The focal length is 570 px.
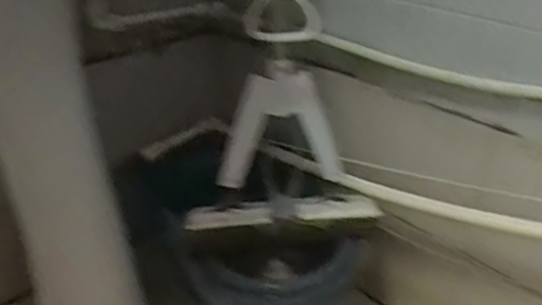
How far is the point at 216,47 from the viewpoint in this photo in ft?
4.232

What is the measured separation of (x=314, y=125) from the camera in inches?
29.88

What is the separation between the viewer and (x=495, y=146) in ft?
2.377

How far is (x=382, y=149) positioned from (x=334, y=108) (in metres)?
0.088

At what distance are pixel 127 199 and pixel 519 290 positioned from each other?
0.674 meters

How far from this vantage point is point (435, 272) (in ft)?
2.689

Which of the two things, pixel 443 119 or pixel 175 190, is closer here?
pixel 443 119

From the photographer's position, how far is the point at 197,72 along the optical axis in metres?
1.314

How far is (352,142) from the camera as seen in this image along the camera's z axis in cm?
77.6

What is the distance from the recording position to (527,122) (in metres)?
0.692

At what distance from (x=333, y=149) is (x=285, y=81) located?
124mm

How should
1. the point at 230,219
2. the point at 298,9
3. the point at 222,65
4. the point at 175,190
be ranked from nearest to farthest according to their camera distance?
the point at 298,9, the point at 230,219, the point at 175,190, the point at 222,65

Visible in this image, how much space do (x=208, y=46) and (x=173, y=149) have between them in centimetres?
32.8

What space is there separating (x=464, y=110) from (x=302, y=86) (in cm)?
21.0

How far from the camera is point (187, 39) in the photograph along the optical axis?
45.69 inches

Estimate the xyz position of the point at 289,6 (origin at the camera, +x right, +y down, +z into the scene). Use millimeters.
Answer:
(21, -173, 670)

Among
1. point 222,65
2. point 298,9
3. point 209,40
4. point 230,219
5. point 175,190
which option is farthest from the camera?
point 222,65

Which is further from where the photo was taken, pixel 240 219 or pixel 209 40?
pixel 209 40

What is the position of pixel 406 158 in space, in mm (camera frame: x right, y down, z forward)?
(185, 9, 774)

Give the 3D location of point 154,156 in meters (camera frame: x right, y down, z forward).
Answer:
(-0.210, 0.008, 1.016)

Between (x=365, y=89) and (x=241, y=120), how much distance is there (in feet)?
0.556

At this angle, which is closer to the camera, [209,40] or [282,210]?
[282,210]

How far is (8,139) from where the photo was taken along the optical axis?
28.88 inches
